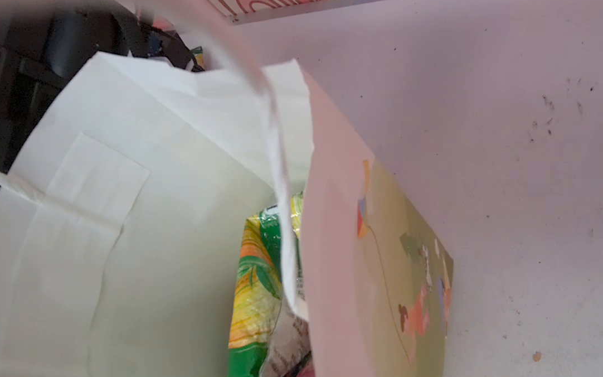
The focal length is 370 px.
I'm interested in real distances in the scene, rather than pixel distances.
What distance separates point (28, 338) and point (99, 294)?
0.037m

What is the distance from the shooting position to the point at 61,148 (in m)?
0.197

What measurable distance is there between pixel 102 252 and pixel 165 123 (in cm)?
7.5

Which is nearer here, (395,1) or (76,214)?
(76,214)

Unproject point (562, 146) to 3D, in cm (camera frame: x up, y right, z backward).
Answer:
(3.6, 24.8, -34.5)

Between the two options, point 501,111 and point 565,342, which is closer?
point 565,342

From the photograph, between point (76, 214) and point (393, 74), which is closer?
point (76, 214)

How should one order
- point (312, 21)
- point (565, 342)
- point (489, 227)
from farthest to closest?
point (312, 21)
point (489, 227)
point (565, 342)

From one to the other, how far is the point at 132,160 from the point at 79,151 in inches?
0.98

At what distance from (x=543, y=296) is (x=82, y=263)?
0.340 meters

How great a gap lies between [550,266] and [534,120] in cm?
13.9

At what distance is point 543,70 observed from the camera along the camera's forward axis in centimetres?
38.5

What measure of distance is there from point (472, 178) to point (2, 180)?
0.355 metres

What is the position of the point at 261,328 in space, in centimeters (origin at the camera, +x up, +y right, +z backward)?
(-7.5, -2.3, -20.9)

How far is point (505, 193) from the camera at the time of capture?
34.6 centimetres

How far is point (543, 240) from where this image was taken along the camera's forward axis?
31.6 cm

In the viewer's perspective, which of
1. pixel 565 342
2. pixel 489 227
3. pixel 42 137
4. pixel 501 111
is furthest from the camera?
pixel 501 111

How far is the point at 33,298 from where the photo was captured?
18.8 cm

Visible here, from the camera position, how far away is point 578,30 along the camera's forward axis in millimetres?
388

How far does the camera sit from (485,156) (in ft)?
1.208

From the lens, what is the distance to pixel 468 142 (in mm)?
382

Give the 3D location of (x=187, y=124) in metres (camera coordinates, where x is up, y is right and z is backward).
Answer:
(0.032, -0.063, -0.223)

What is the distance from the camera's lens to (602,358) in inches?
10.39
